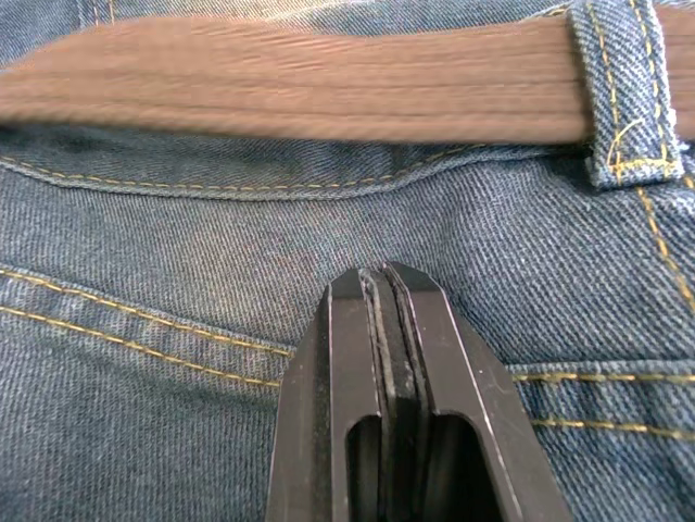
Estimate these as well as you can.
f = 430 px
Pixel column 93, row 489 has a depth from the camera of 3.3 inches.
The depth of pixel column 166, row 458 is 3.4 inches.
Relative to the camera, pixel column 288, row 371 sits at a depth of 2.6 inches.
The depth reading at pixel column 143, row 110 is 3.7 inches.
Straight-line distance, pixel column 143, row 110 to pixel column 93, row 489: 3.2 inches.
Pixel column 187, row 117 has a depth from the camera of 3.7 inches.
